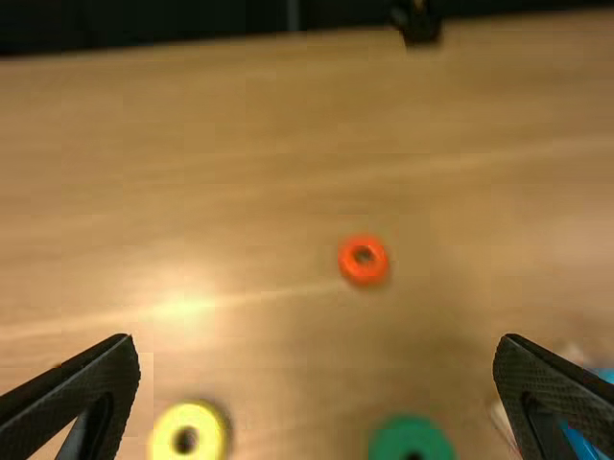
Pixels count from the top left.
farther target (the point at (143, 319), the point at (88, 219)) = the point at (88, 219)
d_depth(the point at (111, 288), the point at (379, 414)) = 0.044 m
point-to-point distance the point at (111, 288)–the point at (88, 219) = 0.077 m
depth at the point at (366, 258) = 0.318 m
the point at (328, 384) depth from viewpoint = 0.274 m
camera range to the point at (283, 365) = 0.280 m
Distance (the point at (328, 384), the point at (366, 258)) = 0.106 m
